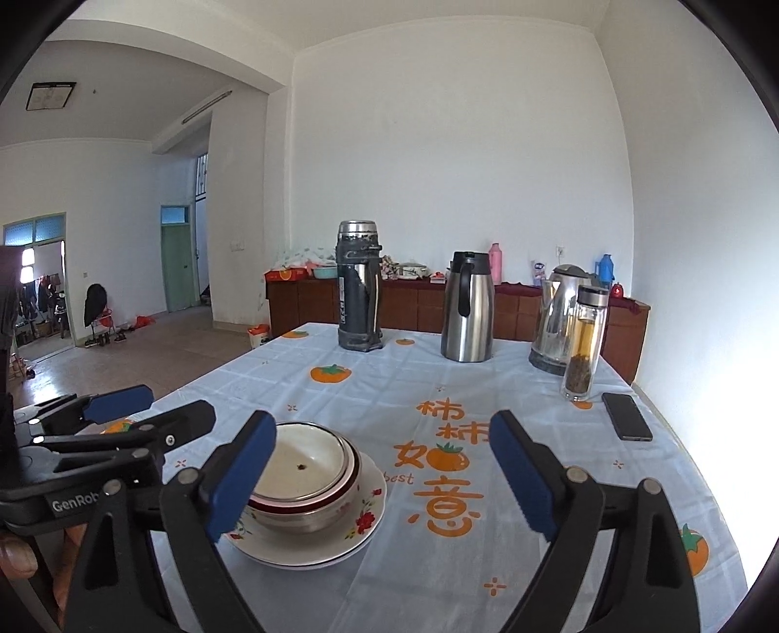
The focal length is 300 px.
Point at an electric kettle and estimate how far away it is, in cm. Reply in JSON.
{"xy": [469, 297], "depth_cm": 61.1}
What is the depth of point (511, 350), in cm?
75.4
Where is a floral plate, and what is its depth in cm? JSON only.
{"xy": [323, 548], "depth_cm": 19.8}
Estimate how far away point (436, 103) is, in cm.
221.6
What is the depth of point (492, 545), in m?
0.224
